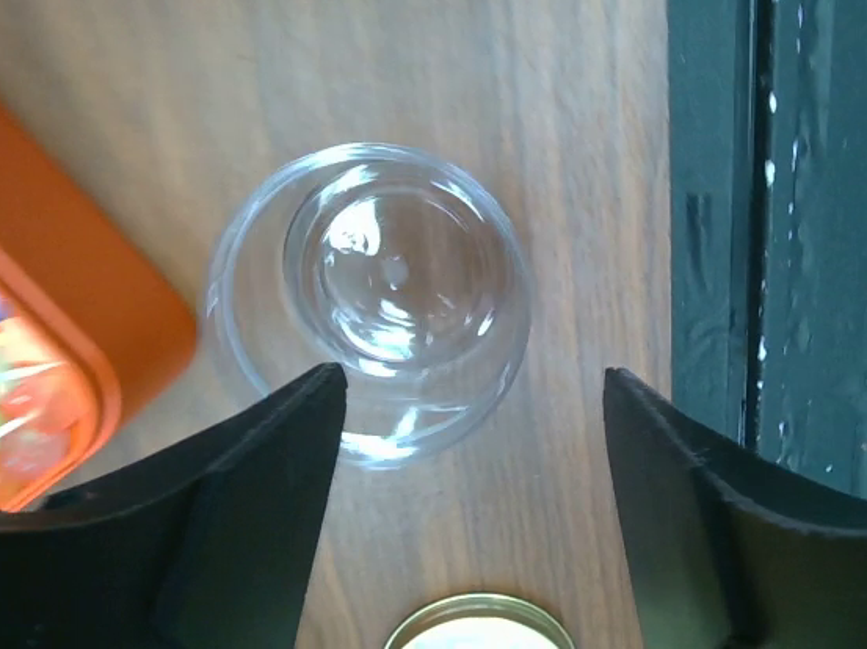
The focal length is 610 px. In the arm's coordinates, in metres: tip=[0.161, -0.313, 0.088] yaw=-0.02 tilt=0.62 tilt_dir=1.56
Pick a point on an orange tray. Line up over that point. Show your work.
Orange tray: pixel (90, 273)
Going straight down, the gripper lands at: (481, 300)
Error right in the picture ≈ -0.116 m
Error up in the picture ≈ 0.017 m
Picture right, in the arm's axes = (cos(yaw), sin(yaw)) = (cos(-0.02), sin(-0.02)) = (1.000, -0.020)
Picture up, in the arm's axes = (-sin(yaw), cos(yaw)) = (0.020, 1.000)
Move = error right * picture right + error up * picture up = -0.116 * (1.000, -0.020) + 0.017 * (0.020, 1.000) = (-0.116, 0.019) m
Target = tip + move = (0.161, -0.313) + (-0.116, 0.019) = (0.045, -0.294) m
Distance to move = sqrt((-0.116)^2 + 0.019^2) = 0.118 m
Lined up before moving (within 0.02 m)? 0.118 >= 0.02, so no
